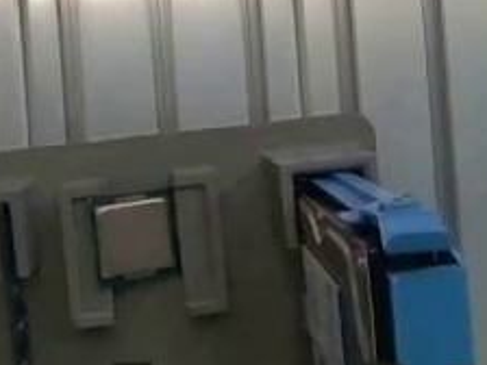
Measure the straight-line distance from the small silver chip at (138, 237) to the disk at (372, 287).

The distance separating the small silver chip at (138, 237) and the disk at (372, 287) is roughly 15.4 centimetres.

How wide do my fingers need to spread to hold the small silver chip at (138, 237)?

Measured across, the small silver chip at (138, 237) comes to 3.2 centimetres.

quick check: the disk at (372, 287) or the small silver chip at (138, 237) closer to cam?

Of the disk at (372, 287) and the small silver chip at (138, 237), the camera is closer to the disk.

